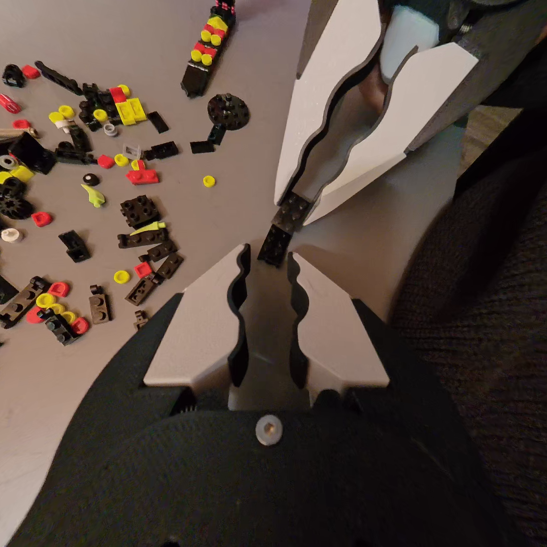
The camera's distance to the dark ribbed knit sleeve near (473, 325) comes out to 119 mm.
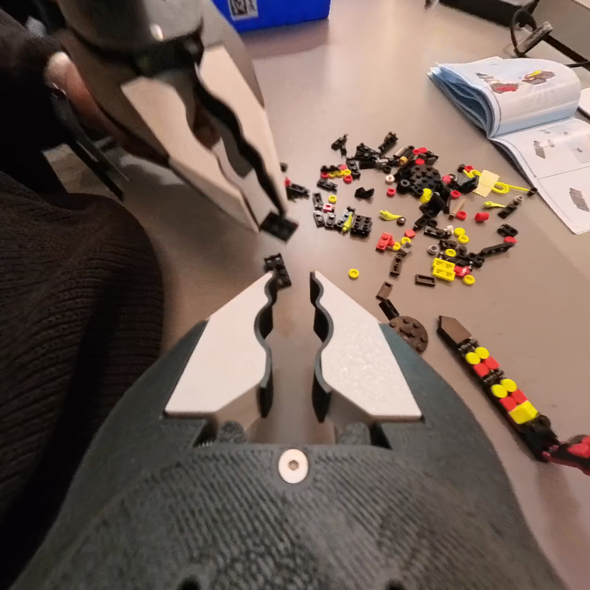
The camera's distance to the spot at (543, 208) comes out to 232 mm.
